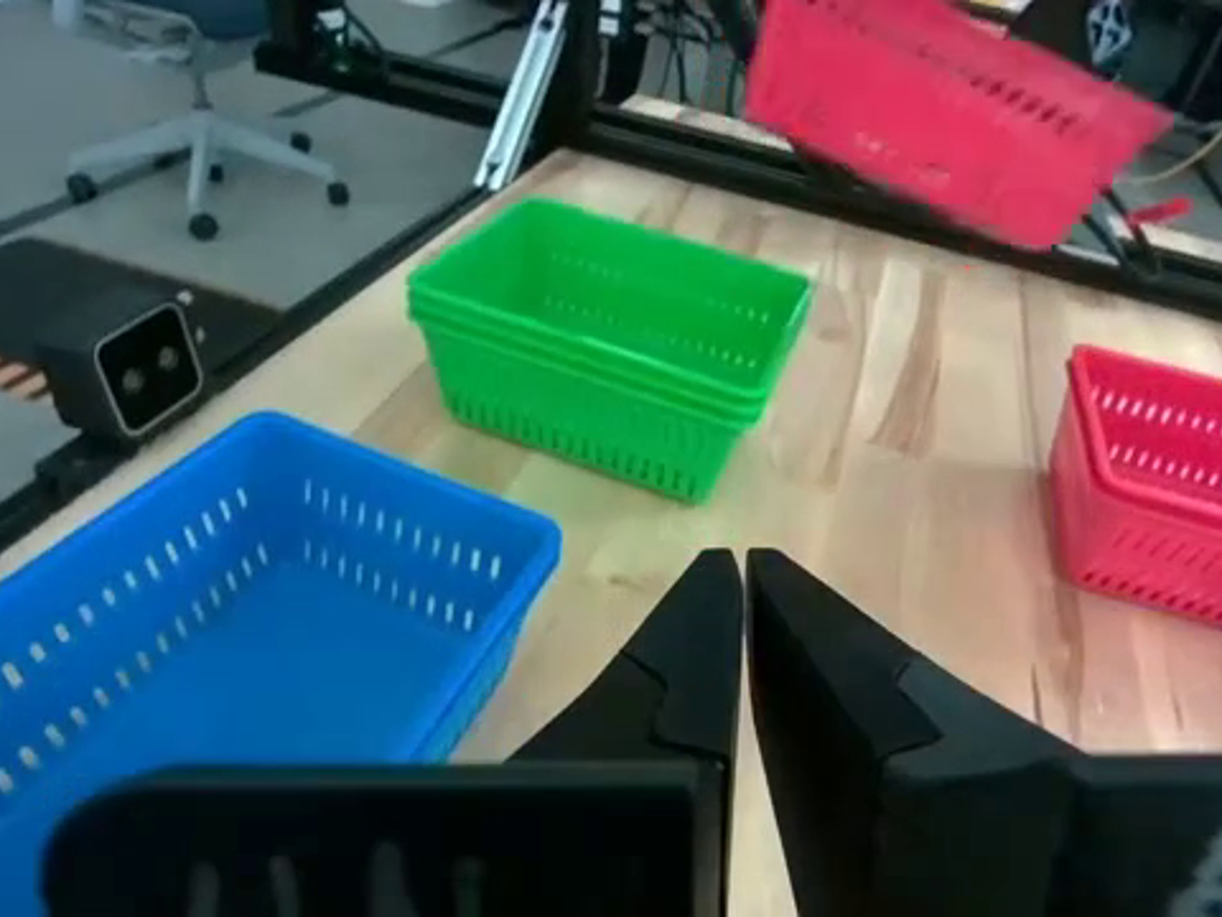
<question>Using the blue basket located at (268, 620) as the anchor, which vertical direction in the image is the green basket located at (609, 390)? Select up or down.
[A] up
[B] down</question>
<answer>A</answer>
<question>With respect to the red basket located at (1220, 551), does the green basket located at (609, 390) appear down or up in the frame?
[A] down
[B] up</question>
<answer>B</answer>
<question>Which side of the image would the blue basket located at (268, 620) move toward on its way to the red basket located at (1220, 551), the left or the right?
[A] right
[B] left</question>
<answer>A</answer>
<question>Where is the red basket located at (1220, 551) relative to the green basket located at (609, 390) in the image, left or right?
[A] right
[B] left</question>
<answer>A</answer>
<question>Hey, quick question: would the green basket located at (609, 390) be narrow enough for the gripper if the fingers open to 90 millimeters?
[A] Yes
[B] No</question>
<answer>B</answer>
